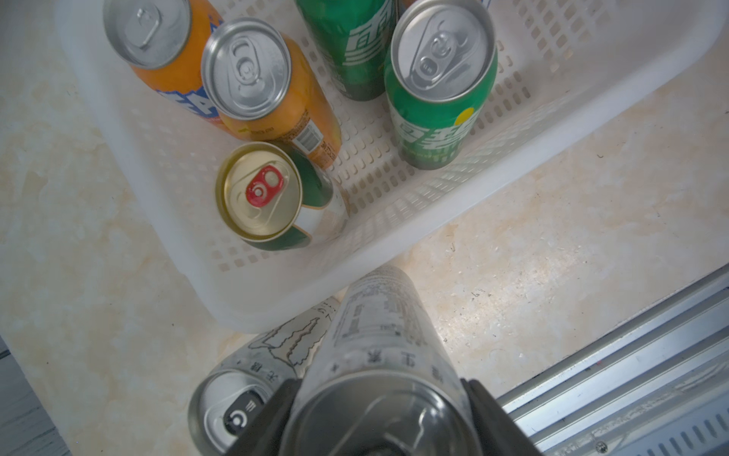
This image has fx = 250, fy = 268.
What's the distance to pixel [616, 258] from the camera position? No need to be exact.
24 cm.
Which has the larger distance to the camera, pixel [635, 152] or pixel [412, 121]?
Pixel [635, 152].
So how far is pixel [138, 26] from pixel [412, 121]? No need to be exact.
17 cm.
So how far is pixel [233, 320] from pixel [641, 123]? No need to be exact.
37 cm.
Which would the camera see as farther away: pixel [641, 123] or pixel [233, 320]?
Pixel [641, 123].
